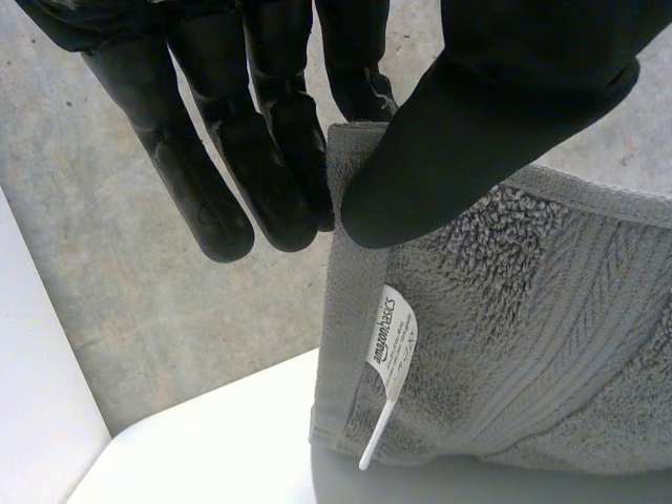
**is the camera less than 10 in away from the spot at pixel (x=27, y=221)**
No

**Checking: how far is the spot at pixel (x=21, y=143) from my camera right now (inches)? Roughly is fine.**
22 in

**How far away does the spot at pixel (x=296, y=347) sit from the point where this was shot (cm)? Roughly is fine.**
66 cm

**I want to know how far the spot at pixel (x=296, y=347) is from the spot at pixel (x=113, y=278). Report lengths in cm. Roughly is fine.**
29 cm

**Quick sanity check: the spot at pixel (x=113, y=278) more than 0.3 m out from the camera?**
Yes

